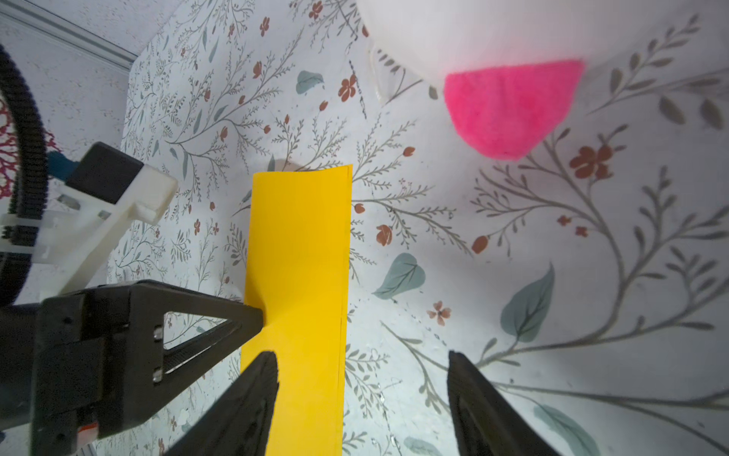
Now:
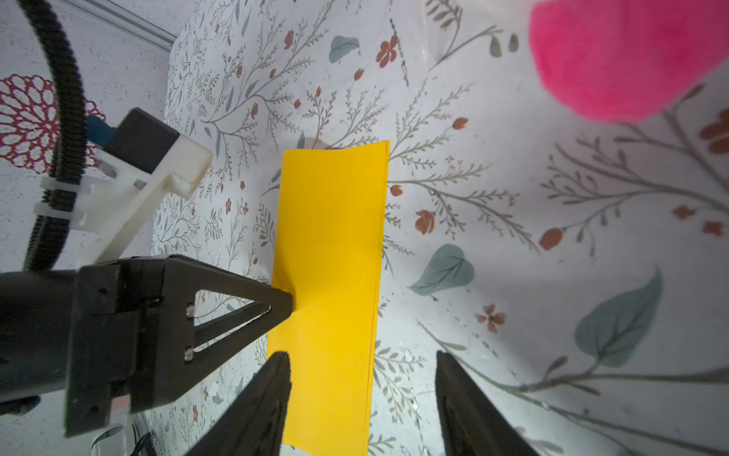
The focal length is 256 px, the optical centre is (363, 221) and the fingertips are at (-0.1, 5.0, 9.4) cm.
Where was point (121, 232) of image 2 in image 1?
[86, 263]
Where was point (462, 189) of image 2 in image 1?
[413, 206]
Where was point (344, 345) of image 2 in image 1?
[317, 352]
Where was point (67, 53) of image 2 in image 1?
[26, 97]
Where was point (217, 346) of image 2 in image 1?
[188, 366]
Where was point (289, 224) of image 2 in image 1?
[260, 243]
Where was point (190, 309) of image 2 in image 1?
[157, 331]
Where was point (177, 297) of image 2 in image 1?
[144, 321]
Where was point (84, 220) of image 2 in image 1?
[47, 253]
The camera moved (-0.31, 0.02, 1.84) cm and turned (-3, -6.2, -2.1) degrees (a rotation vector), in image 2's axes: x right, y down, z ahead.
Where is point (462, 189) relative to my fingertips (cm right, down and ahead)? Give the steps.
Match in image 1: (413, 206)
Lens distortion: small
Without the rotation = (413, 206) rotated by (3, 6.2, 2.1) degrees = (444, 194)
Shift in x = 444 - 462 = -18 px
Pixels from centre = 444 - 363 = 81 px
Depth = (focal length * move right - pixels from centre * move ahead) / shift = (256 * (-0.31) - 81 * 1.84) / (-18) = (-79.36 - 149.04) / (-18) = -228.4 / (-18) = 12.7 cm
Right of the camera = (x - centre x) * depth / focal length = (462 - 363) * 12.7 / 256 = 4.9 cm
Down from the camera = (y - centre y) * depth / focal length = (189 - 221) * 12.7 / 256 = -1.6 cm
From the fingertips = (right, down, depth) - fingertips = (4.9, -1.6, 12.7) - (-0.1, 5.0, 9.4) = (5.0, -6.6, 3.3) cm
Between the fingers? no
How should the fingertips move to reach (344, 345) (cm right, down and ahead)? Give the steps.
Match in image 1: (317, 352)
Lens distortion: small
Without the rotation = (317, 352) rotated by (3, 6.2, 2.1) degrees = (342, 333)
Shift in y = 333 - 345 = -12 px
Pixels from centre = 333 - 221 = 112 px
Depth = (focal length * move down - pixels from centre * move ahead) / shift = (256 * 0.02 - 112 * 1.84) / (-12) = (5.12 - 206.08) / (-12) = -200.96 / (-12) = 16.7 cm
Right of the camera ≈ -1.3 cm
Down from the camera ≈ 7.6 cm
From the fingertips = (right, down, depth) - fingertips = (-1.3, 7.6, 16.7) - (-0.1, 5.0, 9.4) = (-1.2, 2.6, 7.3) cm
Between the fingers? no
